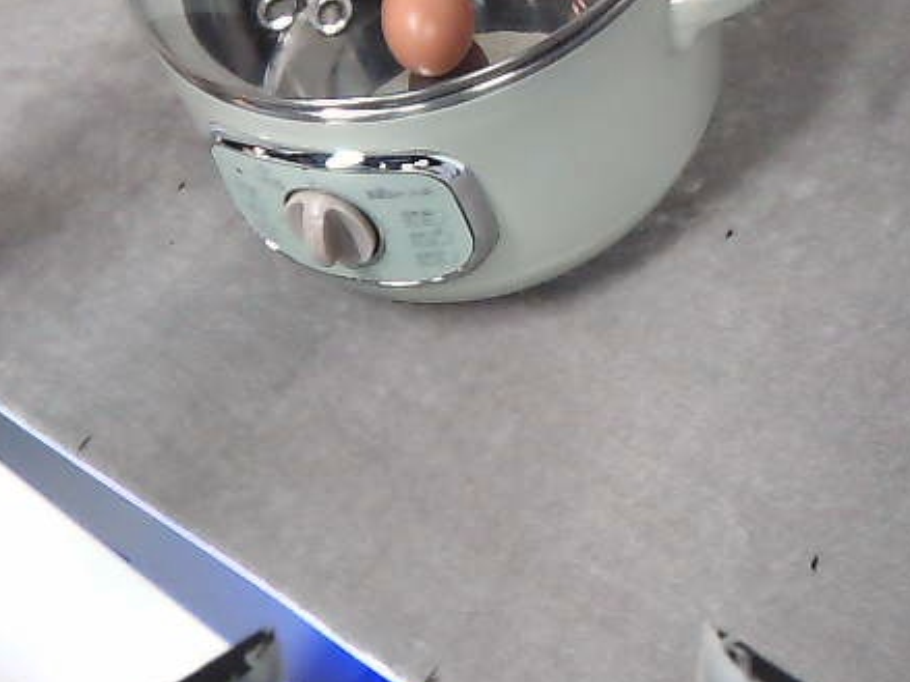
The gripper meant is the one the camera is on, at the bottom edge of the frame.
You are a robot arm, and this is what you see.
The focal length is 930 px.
How distant is the egg near (430, 19) from the gripper fingertips? Round it.
14 inches
Measure how far the pot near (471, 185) is from the gripper's fingertips. Round it.
10 inches
Is the lid to the gripper's left or to its right?
left
Quick one: depth of the lid? Round it.
18 inches
